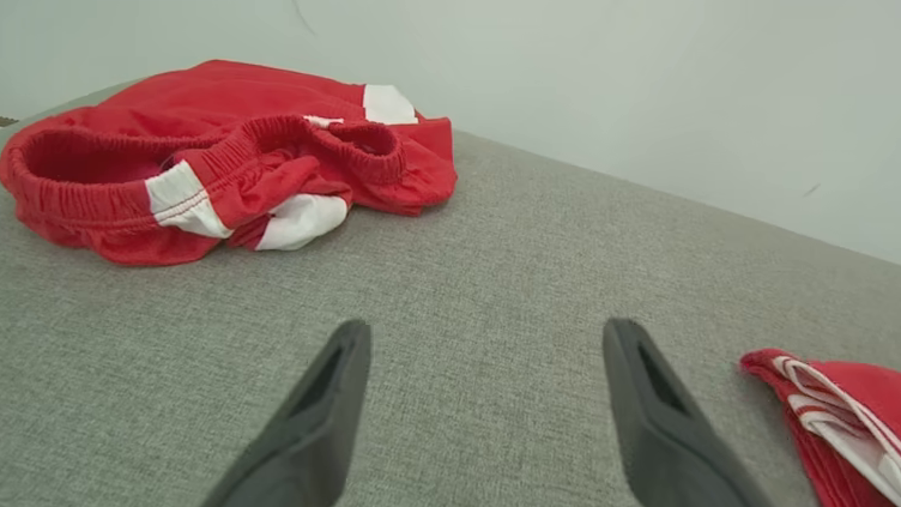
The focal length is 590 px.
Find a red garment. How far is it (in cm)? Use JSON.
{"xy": [233, 150], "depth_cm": 23.3}
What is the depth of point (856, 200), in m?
0.600
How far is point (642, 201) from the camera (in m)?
0.403
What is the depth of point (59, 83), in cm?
64.5
